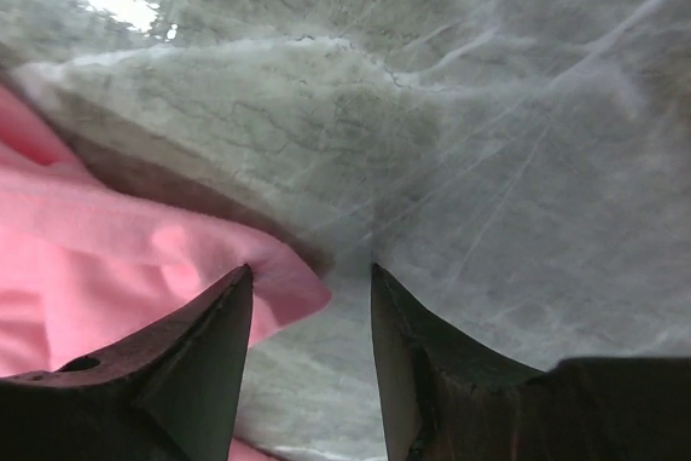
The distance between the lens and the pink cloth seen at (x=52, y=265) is 145 mm.
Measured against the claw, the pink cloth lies left.
